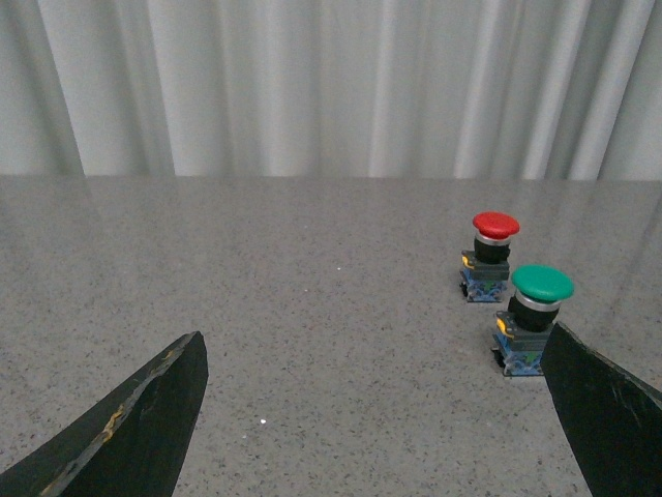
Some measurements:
Prompt: Is the green button left or right of the gripper, and by how much? Answer in cm.
Response: right by 13.1

Prompt: What is the depth gap between the gripper fingertips and the green button, along the approach direction only? Answer in cm. Digits only.
Response: 14.6

